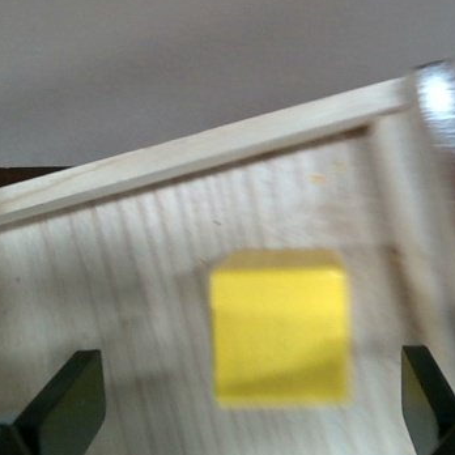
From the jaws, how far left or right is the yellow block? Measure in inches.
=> 0.3 in to the right
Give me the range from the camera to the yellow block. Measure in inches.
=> ~7.6 in
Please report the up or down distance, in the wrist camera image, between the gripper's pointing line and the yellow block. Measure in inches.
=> 0.3 in up
